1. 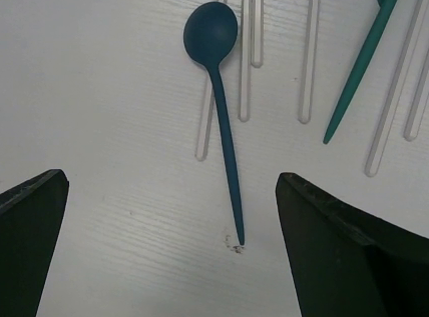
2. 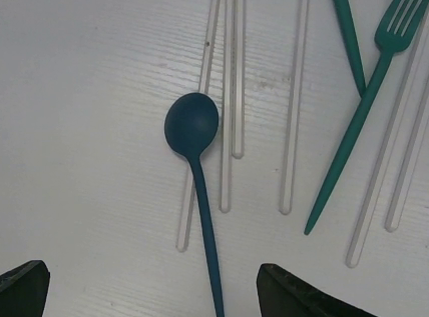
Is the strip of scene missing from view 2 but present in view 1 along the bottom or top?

bottom

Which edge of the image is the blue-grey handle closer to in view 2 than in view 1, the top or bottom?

bottom

